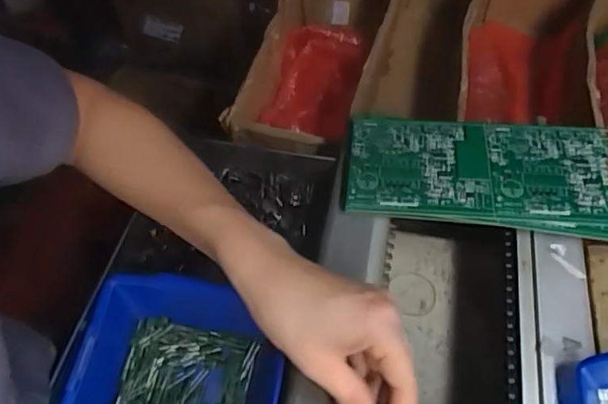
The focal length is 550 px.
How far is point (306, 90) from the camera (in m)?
0.69
